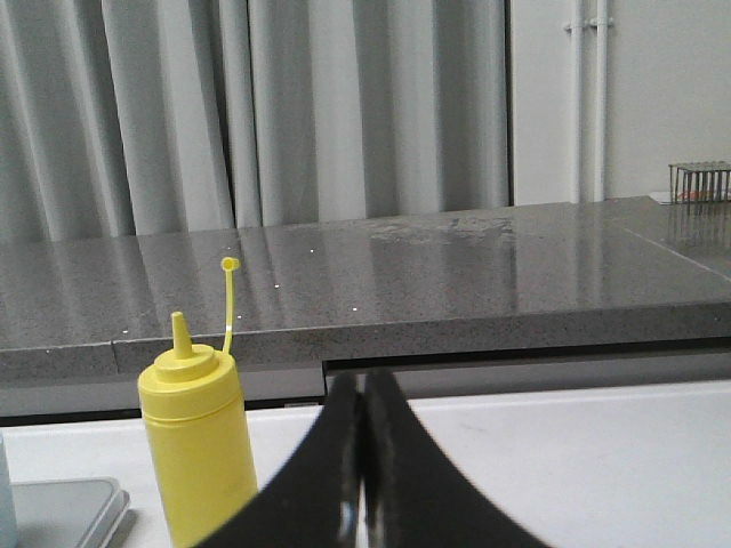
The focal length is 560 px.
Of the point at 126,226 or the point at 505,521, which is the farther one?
the point at 126,226

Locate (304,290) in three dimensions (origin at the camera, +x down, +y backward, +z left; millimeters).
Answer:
(39, -736, 75)

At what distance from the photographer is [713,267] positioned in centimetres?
67.2

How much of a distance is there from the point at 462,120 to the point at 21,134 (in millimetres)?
933

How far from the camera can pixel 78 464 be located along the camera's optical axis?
1.862 feet

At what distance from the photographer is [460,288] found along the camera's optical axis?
2.238 feet

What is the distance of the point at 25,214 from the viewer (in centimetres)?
125.3

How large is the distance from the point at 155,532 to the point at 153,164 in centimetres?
90.3

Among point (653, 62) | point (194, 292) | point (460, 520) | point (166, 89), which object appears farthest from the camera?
point (166, 89)

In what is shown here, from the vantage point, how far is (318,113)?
3.895 feet

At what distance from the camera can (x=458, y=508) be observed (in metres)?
0.068

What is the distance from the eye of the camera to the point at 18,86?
114.1cm

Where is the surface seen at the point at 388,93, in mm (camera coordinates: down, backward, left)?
(-348, -1170, -56)

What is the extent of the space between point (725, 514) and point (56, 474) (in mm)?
583

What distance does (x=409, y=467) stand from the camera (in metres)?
0.078

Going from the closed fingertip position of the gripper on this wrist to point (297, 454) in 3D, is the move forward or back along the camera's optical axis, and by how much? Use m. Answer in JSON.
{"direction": "back", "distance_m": 0.035}

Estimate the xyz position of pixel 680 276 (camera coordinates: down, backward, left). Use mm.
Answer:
(18, -651, -365)

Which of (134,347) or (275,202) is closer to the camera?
(134,347)

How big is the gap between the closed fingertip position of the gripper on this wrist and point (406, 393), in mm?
538

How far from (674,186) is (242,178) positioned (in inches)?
33.85

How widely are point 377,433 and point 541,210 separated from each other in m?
1.080

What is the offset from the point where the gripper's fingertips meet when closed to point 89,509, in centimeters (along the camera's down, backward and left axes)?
(15.9, -31.9, 21.2)

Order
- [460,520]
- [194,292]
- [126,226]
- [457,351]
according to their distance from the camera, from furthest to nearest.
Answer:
1. [126,226]
2. [194,292]
3. [457,351]
4. [460,520]

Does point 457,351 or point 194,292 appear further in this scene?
point 194,292

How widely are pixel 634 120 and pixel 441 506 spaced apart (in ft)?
3.972

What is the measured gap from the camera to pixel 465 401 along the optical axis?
609 millimetres

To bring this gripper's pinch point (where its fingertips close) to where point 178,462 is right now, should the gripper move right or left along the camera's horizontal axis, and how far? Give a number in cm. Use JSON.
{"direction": "left", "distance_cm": 11.6}
